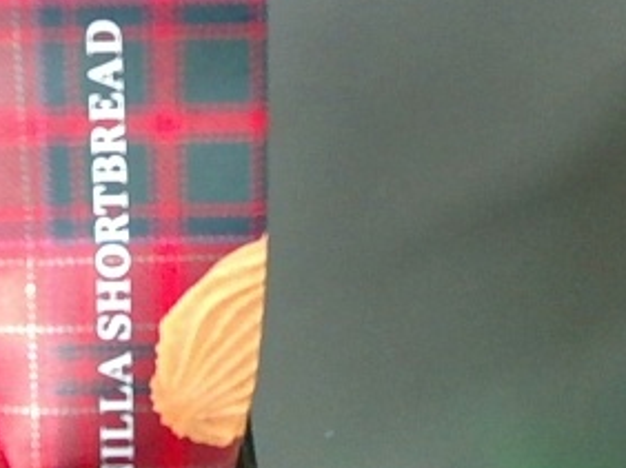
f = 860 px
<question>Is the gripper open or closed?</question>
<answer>No gripper can be clearly made out in this photo, so I can't tell whether it is open or closed.</answer>
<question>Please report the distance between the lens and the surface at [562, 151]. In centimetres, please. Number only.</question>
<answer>60.1</answer>
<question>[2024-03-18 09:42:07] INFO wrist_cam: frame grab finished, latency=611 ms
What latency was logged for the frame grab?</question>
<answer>611 ms</answer>
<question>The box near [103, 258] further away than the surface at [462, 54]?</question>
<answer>No</answer>
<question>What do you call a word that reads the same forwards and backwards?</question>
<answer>A palindrome</answer>
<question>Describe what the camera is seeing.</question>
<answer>Part of a package with a red and dark green tartan pattern fills the left side, with white lettering and a picture of a ridged golden biscuit. The rest of the view is a plain, dark grey-green surface that looks slightly blurry.</answer>
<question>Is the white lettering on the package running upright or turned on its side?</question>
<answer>Turned on its side</answer>
